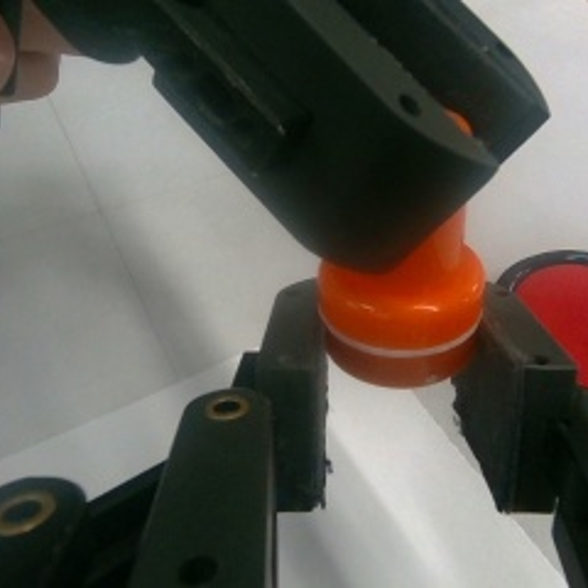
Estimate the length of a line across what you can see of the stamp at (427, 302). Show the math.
Actual size ≈ 2.5 cm
Edge pixels: (326, 336), (484, 284)
Size in the image = sqrt((484 - 326)^2 + (336 - 284)^2) = 166 px
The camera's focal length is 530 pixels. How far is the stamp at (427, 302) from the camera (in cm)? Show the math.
Distance = focal length * actual size / size in the image = 530 * 2.5 / 166 = 8.0 cm
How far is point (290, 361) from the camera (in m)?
0.073
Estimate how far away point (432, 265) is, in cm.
7.5
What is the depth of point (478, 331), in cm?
8.6
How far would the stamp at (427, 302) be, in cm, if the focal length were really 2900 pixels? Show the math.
Distance = focal length * actual size / size in the image = 2900 * 2.5 / 166 = 43.7 cm
